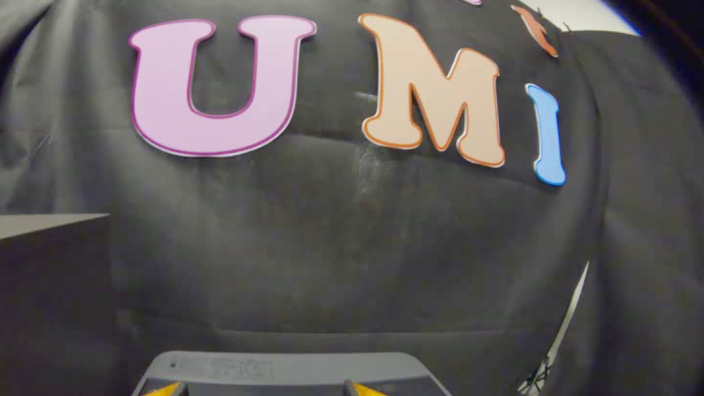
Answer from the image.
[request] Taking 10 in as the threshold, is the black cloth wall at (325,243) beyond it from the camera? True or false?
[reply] True.
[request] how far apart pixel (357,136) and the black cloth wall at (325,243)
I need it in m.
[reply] It comes to 0.203 m.
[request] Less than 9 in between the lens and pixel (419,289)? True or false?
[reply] False.
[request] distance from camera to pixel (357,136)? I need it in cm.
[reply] Pixel (357,136) sits about 50.2 cm away.
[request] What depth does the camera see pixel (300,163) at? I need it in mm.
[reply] 480 mm.
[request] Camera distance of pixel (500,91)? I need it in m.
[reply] Approximately 0.597 m.
